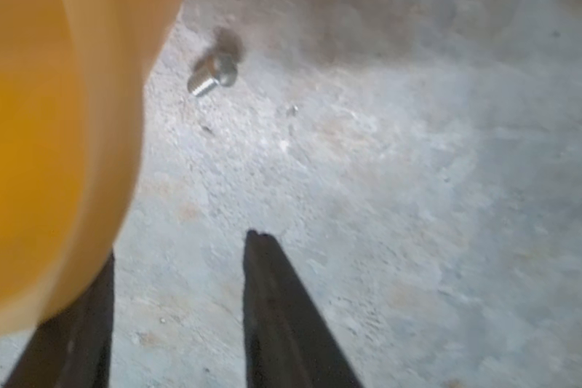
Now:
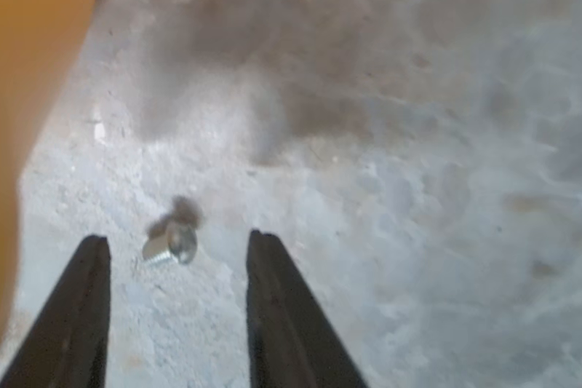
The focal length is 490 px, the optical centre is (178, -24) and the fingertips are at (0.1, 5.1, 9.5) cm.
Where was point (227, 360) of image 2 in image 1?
[278, 208]
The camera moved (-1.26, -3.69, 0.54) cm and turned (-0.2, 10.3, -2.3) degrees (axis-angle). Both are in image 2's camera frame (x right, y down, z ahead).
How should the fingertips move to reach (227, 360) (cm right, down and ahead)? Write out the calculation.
Match in image 1: (278, 208)
Lens distortion: small
Without the rotation = (278, 208) rotated by (0.2, -10.3, 2.3) degrees = (179, 204)
Disparity in y = 204 - 360 = -156 px
Pixels from centre = 204 - (-24) = 228 px
Depth = (focal length * move down - pixels from centre * move ahead) / disparity = (490 * (-3.69) - 228 * 0.54) / (-156) = (-1808.1 - 123.12) / (-156) = -1931.22 / (-156) = 12.4 cm
Right of the camera: about 1.2 cm
Down from the camera: about 9.1 cm
Offset = (right, down, depth) - fingertips = (1.2, 9.1, 12.4) - (0.1, 5.1, 9.5) = (1.1, 4.0, 2.9) cm
Between the fingers? no
